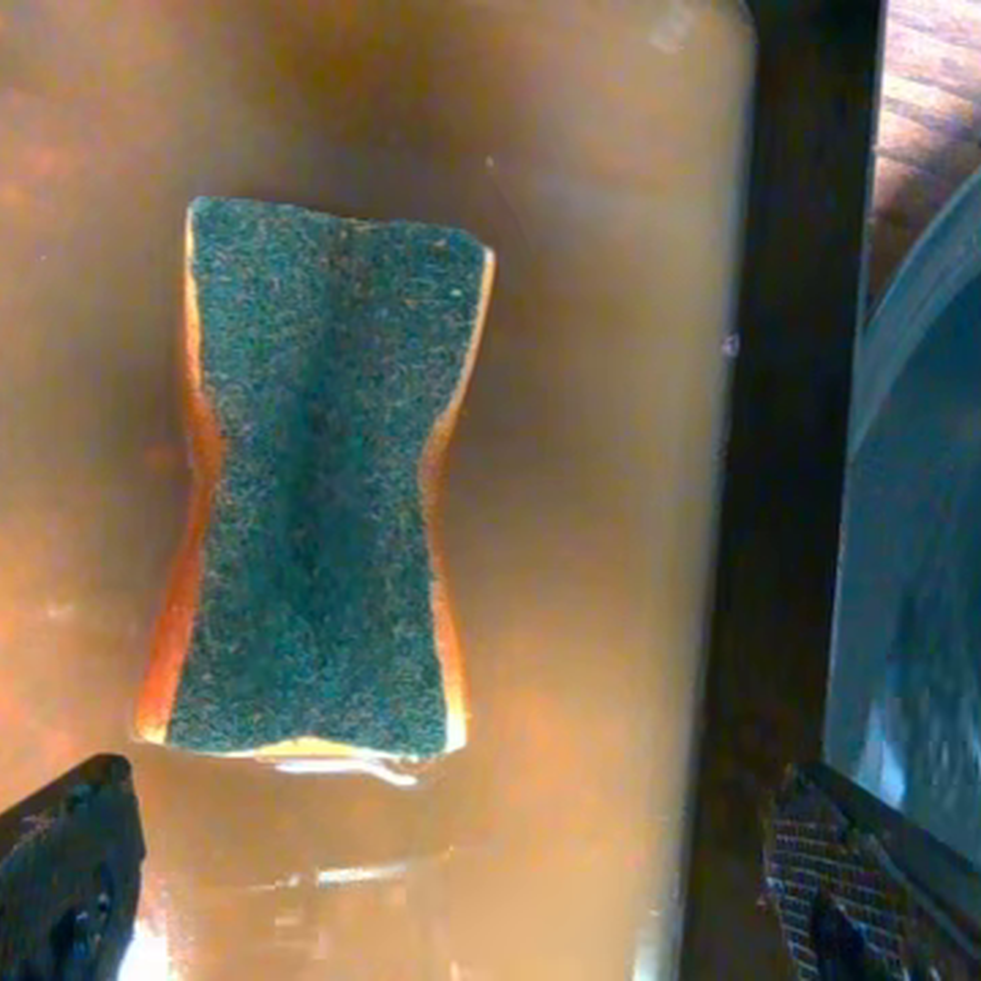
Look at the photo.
The sponge at (306, 649) appears at a camera distance of 5.4 in.
To bring the tool in line with the sponge at (306, 649), nudge it left.
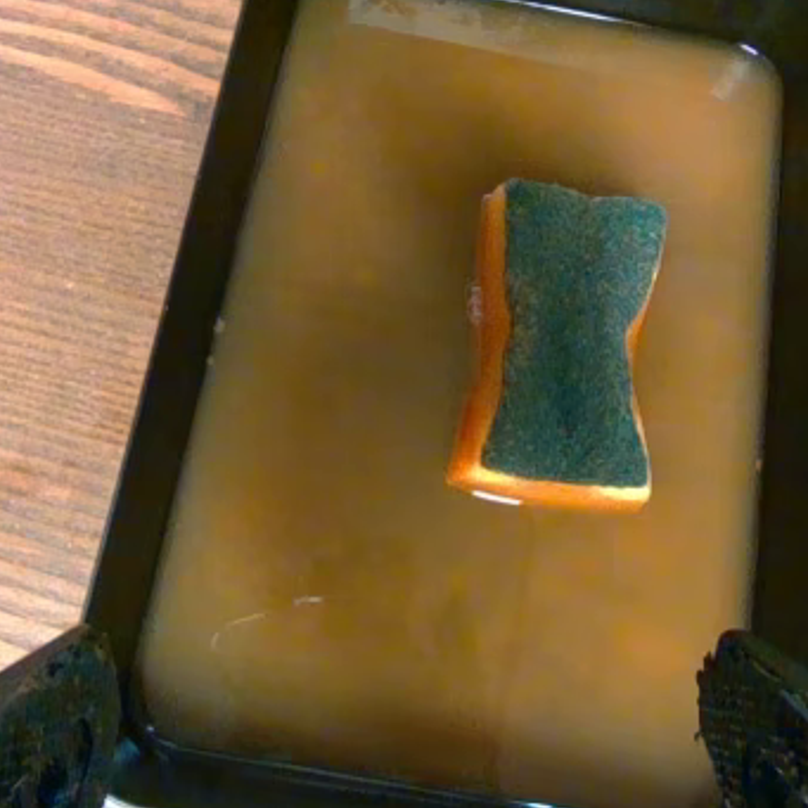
The sponge at (550, 451) appears at a camera distance of 8.3 in.
To bring the tool in line with the sponge at (550, 451), nudge it right.
